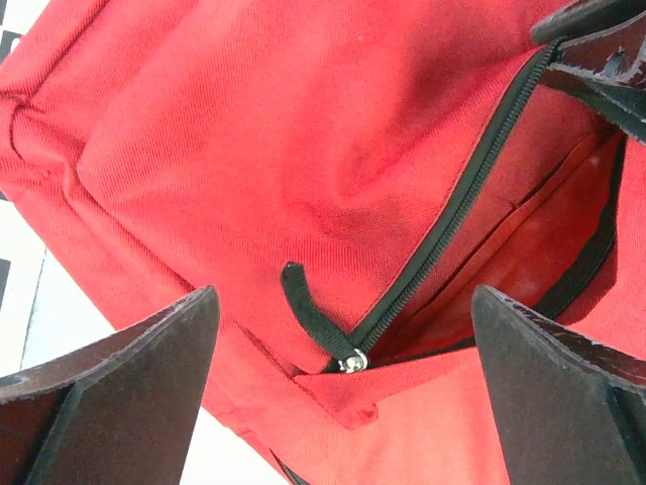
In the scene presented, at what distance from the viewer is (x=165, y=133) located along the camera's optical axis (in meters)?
0.19

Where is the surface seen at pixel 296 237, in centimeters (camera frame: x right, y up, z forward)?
(-1.1, 0.2, 19.1)

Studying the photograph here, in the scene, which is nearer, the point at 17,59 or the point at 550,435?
the point at 550,435

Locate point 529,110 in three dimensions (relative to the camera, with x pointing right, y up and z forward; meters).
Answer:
(0.098, 0.062, 0.200)

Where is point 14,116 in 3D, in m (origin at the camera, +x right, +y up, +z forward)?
(-0.144, 0.059, 0.212)

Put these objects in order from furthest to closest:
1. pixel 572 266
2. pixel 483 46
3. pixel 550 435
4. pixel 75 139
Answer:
pixel 75 139
pixel 572 266
pixel 483 46
pixel 550 435

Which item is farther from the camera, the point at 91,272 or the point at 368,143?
the point at 91,272

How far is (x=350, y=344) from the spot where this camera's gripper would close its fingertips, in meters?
0.04

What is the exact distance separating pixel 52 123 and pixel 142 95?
0.209ft

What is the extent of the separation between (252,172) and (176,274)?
0.06 meters

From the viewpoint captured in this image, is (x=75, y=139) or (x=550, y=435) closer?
(x=550, y=435)

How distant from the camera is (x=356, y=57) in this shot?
179 mm

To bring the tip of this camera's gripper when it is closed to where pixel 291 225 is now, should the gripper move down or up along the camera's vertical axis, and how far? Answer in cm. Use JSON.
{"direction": "up", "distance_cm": 2.6}

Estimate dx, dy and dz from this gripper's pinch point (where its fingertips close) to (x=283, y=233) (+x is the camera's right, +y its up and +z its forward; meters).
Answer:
(-0.025, 0.023, 0.043)

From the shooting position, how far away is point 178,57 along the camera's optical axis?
0.19m

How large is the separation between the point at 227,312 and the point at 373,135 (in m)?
0.10

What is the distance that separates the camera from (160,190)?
0.20 m

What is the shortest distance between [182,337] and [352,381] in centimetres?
9.3

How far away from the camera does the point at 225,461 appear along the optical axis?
299 mm

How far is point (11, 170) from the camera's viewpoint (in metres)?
0.22

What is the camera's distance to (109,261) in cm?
22.6

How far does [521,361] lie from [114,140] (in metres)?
0.18

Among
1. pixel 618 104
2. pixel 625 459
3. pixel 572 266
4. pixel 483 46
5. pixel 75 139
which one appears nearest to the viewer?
pixel 625 459

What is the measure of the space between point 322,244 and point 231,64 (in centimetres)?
8.4

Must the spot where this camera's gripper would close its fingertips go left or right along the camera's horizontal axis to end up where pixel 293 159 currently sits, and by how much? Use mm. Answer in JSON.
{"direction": "left", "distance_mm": 20}

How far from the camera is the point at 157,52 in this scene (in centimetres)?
19.1

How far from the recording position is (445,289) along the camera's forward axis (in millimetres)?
222
